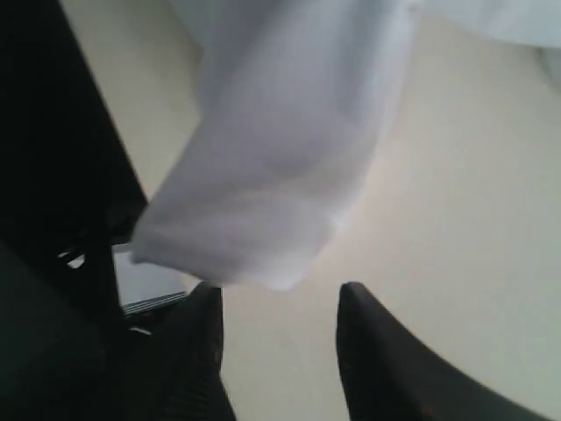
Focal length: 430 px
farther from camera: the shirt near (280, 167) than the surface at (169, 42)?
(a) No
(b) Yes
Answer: a
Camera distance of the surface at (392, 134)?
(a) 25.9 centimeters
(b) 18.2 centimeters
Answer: b
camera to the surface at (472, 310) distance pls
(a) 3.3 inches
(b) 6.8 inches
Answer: b
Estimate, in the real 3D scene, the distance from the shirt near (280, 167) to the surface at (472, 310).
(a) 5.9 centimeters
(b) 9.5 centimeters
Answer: b
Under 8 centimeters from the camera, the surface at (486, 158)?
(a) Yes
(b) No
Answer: b
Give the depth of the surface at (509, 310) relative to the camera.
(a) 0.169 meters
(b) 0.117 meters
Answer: a
